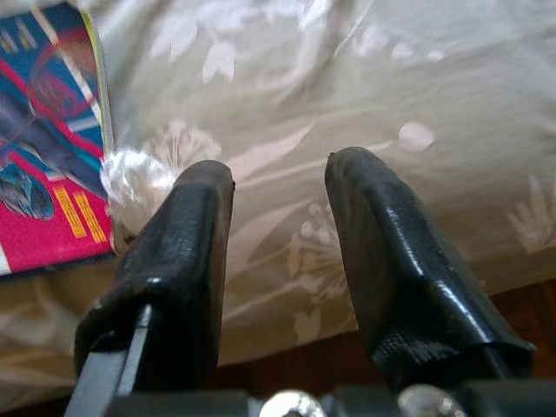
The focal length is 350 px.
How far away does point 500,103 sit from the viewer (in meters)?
0.24

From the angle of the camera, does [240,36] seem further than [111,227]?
Yes

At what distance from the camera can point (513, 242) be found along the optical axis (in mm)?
239

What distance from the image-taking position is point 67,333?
0.19 m

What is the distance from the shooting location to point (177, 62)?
228mm

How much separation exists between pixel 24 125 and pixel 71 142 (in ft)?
0.09

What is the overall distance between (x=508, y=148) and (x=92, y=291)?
10.68 inches

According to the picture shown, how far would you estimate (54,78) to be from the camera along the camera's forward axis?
0.20m

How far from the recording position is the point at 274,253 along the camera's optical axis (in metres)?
0.21

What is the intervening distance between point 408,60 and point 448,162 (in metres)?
0.08

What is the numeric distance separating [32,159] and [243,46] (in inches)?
5.68

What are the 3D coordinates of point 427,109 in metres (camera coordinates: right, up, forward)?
(0.099, 0.064, 0.232)

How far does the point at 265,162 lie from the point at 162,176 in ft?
0.20

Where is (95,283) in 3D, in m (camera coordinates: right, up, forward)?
(-0.101, -0.043, 0.191)

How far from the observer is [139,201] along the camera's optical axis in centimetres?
18.7

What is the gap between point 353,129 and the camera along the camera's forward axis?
0.738ft

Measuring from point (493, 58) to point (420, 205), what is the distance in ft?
0.79

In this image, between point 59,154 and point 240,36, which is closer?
point 59,154

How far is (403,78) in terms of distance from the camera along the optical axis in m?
0.24

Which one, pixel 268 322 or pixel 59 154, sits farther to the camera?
pixel 268 322

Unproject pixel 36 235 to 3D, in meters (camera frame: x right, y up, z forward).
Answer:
(-0.124, -0.016, 0.178)
